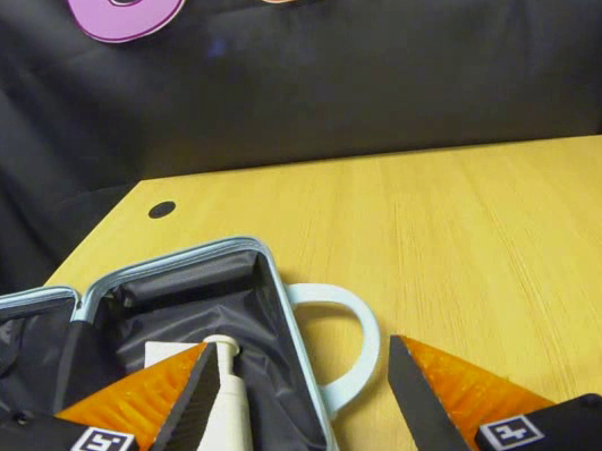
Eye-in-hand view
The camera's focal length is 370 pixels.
Operator: So how far away from us is the suitcase @ [132, 359] in this picture? No need to be exact.
Robot: Approximately 36 cm
Operator: What depth would a depth sensor at the camera report for the pump bottle @ [229, 437]? No need to be exact.
Robot: Approximately 24 cm
Operator: Verify: the point at [214, 17] has smaller depth from the camera than the point at [92, 411]. True or false?
Robot: False
Operator: Tell me how far into the scene the point at [570, 320] sits, measured from the camera. No need to be exact.
Robot: Approximately 29 cm
Operator: Camera distance of the point at [274, 359]? No need to be exact.
Robot: Approximately 34 cm
Operator: Depth of the point at [509, 274] minus depth of the point at [254, 424]? No need to be exact.
Robot: Approximately 9 cm
